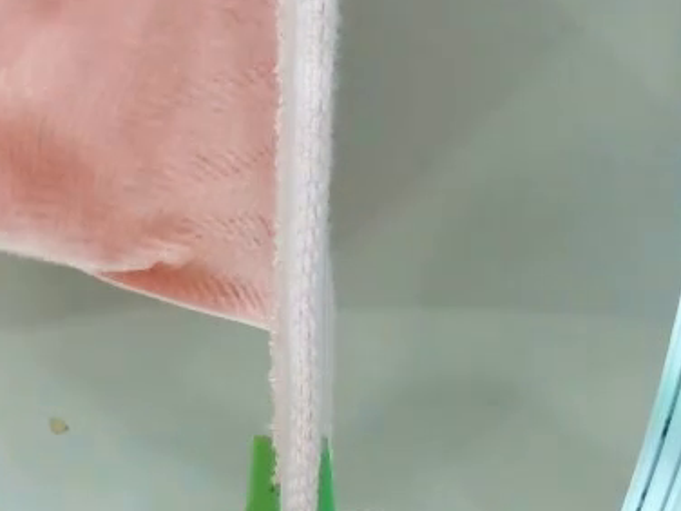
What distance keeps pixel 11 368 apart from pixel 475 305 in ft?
1.32

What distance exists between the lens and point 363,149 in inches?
18.06

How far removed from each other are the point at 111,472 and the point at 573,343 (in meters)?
0.41

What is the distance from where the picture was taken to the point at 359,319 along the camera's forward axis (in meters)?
0.48

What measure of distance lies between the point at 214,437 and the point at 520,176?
1.038ft

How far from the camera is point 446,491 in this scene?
0.51m

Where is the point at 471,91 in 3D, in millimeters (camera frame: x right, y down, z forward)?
(92, -114, 442)

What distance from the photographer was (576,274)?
46.1cm

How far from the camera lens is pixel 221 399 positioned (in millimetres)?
512

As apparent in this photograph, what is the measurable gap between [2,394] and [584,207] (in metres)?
0.52

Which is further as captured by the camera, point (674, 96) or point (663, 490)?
point (663, 490)

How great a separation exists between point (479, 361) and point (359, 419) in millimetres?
104

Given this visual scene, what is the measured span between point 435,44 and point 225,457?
363 millimetres

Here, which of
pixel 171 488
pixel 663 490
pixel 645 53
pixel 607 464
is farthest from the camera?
pixel 663 490

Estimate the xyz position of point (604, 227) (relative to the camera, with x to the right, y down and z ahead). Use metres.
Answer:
(0.191, -0.022, 0.451)

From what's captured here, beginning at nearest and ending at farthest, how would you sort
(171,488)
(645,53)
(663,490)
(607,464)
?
(645,53)
(607,464)
(171,488)
(663,490)

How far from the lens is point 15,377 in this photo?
53.3 cm

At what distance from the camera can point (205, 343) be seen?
50.3 cm

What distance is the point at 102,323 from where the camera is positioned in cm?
51.0

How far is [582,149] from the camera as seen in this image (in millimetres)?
442

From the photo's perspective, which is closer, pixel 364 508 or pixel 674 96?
pixel 674 96

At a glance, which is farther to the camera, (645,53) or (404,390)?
(404,390)

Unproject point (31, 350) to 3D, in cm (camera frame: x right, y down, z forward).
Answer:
(-26.8, 8.0, 52.4)
